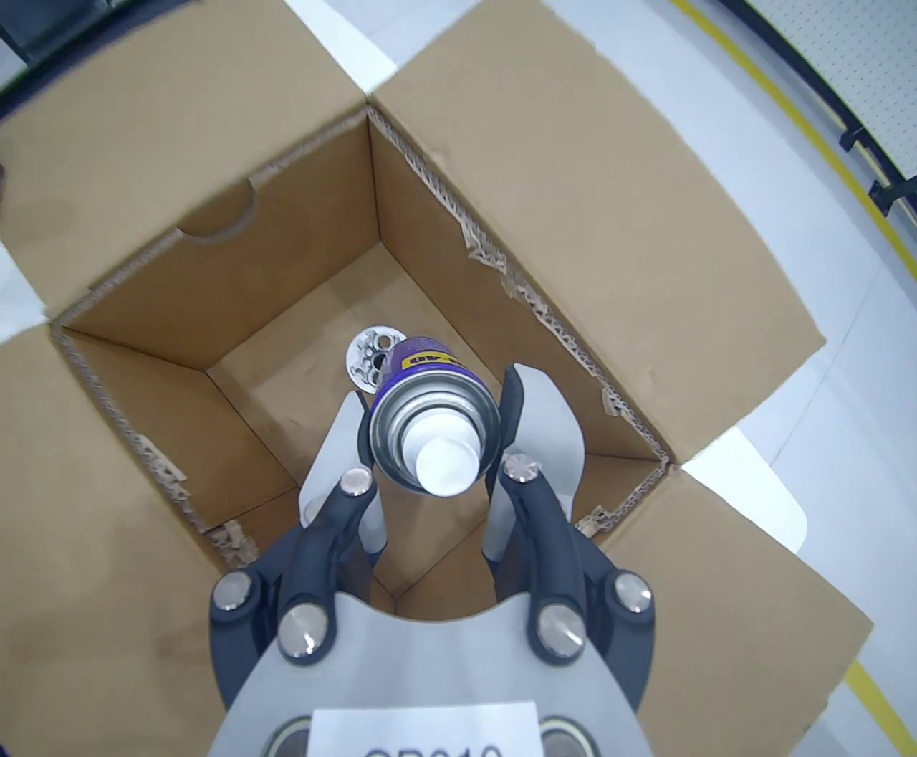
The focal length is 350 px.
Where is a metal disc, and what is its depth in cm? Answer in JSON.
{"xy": [365, 353], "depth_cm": 29.3}
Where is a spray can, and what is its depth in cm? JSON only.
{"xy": [433, 418], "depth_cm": 10.1}
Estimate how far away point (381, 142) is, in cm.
22.3
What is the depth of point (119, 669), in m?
0.15
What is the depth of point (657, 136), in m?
0.20
